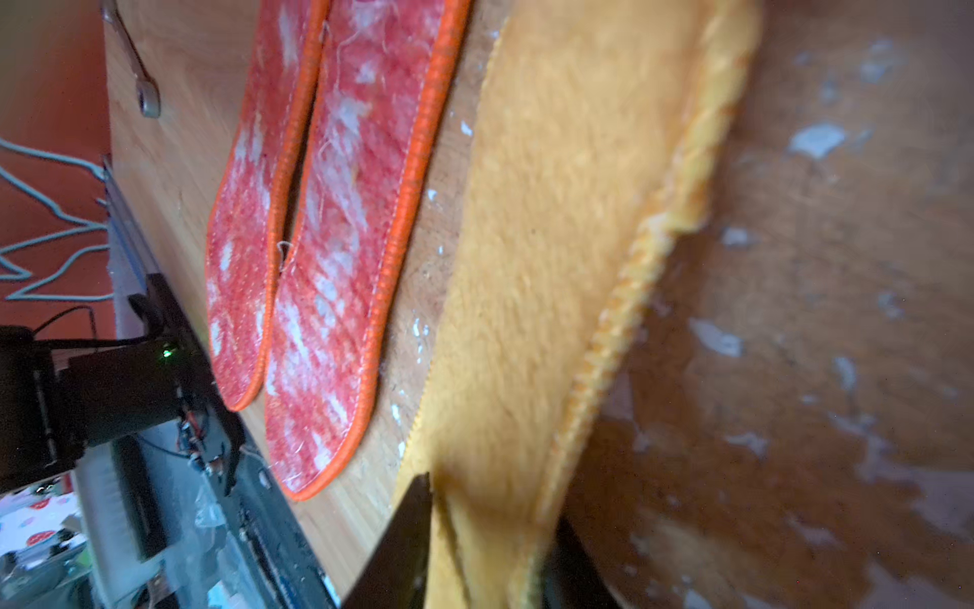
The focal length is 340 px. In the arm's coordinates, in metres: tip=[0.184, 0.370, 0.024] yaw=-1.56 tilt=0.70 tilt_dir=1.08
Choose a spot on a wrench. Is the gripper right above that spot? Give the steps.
Wrench: at (147, 90)
Where the gripper would land: (479, 491)
Gap right in the picture ≈ -0.295 m
Gap up in the picture ≈ 0.165 m
Picture right, in the arm's axes = (cos(yaw), sin(yaw)) = (cos(-1.56), sin(-1.56)) = (0.011, -1.000)
Picture up, in the arm's axes = (-sin(yaw), cos(yaw)) = (1.000, 0.011)
Move = gap right * picture right + gap up * picture up = -0.295 * (0.011, -1.000) + 0.165 * (1.000, 0.011) = (0.162, 0.297) m
Target = tip + move = (0.184, 0.370) + (0.162, 0.297) = (0.346, 0.667) m
Distance to move = sqrt(0.162^2 + 0.297^2) = 0.338 m
Lined up (within 0.02 m)? 0.338 >= 0.02, so no
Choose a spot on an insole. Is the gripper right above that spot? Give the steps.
Insole: at (390, 43)
Where the gripper would land: (479, 491)
Gap right in the picture ≈ -0.034 m
Gap up in the picture ≈ 0.117 m
Picture right, in the arm's axes = (cos(yaw), sin(yaw)) = (cos(-1.56), sin(-1.56)) = (0.011, -1.000)
Picture up, in the arm's axes = (-sin(yaw), cos(yaw)) = (1.000, 0.011)
Move = gap right * picture right + gap up * picture up = -0.034 * (0.011, -1.000) + 0.117 * (1.000, 0.011) = (0.117, 0.035) m
Target = tip + move = (0.184, 0.370) + (0.117, 0.035) = (0.301, 0.405) m
Distance to move = sqrt(0.117^2 + 0.035^2) = 0.122 m
Lined up (within 0.02 m)? 0.122 >= 0.02, so no
